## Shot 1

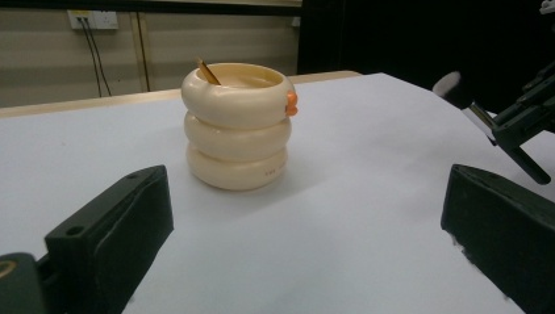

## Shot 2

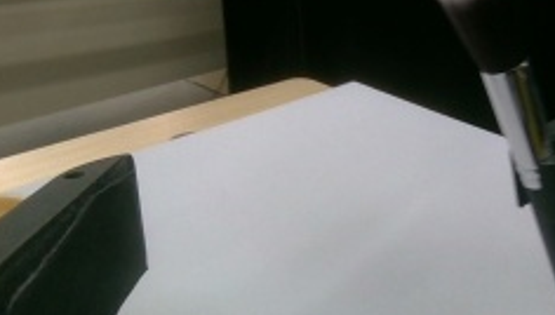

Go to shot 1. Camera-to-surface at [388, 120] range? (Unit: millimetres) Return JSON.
{"answer_mm": 458}

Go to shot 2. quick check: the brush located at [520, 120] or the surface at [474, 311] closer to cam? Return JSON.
{"answer": "brush located at [520, 120]"}

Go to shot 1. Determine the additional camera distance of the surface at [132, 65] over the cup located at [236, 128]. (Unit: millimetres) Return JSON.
{"answer_mm": 1135}

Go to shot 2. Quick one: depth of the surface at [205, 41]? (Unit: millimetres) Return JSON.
{"answer_mm": 1936}

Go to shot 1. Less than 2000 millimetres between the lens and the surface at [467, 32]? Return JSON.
{"answer": true}

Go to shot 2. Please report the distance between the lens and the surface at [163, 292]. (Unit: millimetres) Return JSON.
{"answer_mm": 338}

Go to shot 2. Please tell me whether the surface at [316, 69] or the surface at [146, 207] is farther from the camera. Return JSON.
{"answer": "surface at [316, 69]"}

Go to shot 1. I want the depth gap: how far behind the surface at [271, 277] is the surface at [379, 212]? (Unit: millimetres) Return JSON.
{"answer_mm": 69}

